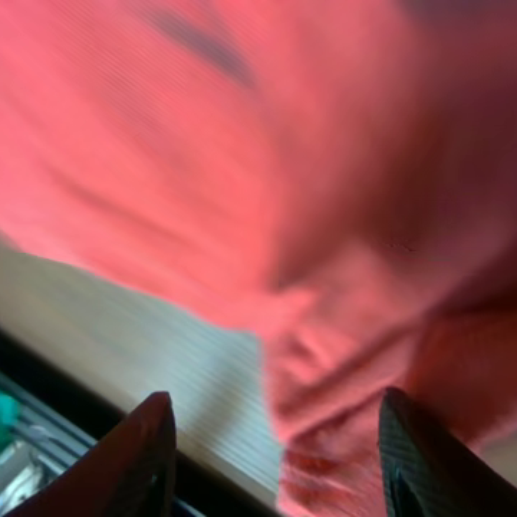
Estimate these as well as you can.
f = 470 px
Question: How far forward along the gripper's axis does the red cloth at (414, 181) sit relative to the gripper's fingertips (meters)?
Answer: Still 0.068 m.

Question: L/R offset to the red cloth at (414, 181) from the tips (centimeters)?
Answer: I'd say 4.3 cm to the right.

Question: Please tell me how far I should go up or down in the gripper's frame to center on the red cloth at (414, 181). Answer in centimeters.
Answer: Move 3.3 cm up.

